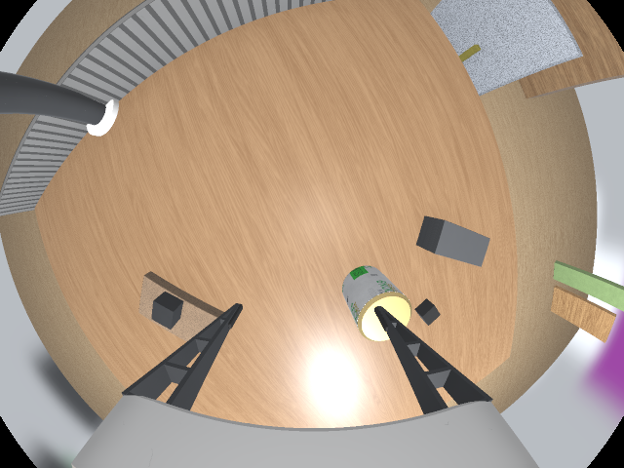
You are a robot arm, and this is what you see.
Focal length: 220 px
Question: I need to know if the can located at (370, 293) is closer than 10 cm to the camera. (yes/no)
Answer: No

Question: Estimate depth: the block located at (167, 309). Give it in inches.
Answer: 11.1 in

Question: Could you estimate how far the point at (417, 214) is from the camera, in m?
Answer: 0.345 m

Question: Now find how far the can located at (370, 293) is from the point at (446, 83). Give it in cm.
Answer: 40.3 cm

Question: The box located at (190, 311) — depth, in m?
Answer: 0.325 m

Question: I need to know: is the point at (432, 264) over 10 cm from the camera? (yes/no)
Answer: Yes

